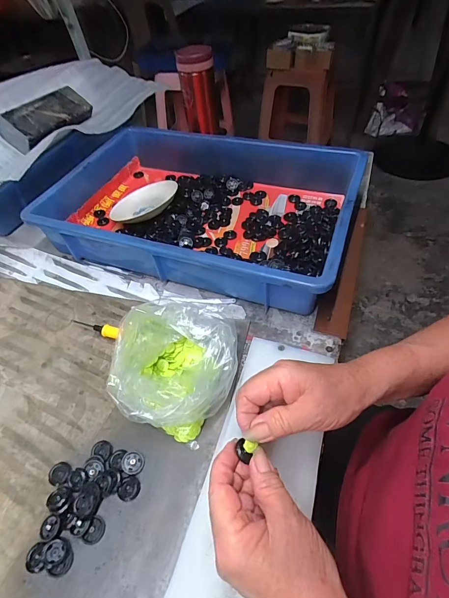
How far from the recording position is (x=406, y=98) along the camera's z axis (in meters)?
1.607

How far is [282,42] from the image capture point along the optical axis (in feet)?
4.279

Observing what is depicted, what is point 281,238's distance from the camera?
0.490m

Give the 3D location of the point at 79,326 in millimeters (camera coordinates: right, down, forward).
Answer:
(-183, 34, 421)

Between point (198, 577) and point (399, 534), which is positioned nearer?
point (399, 534)

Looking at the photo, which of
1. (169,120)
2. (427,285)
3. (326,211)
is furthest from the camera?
(169,120)

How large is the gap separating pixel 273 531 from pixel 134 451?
0.541 feet

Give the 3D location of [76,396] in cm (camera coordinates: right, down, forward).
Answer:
(-16.3, 10.7, 36.6)

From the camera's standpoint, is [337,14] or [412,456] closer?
[412,456]

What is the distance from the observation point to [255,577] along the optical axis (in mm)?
194

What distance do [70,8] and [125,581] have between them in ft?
5.799

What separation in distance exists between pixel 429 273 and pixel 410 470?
1.181m

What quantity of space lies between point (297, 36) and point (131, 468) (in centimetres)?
151.8

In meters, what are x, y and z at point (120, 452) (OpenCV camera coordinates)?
(-0.101, 0.148, 0.322)

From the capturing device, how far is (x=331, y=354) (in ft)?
1.230

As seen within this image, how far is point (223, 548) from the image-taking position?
203mm

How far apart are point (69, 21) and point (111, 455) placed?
169.2cm

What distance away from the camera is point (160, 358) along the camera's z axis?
373 mm

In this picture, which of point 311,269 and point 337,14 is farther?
point 337,14

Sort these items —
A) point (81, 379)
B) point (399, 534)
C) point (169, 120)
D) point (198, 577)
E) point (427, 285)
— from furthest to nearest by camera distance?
point (169, 120), point (427, 285), point (81, 379), point (198, 577), point (399, 534)

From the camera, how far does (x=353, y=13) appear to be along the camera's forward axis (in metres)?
1.201

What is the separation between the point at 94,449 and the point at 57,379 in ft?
0.333

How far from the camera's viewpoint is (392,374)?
0.269 m
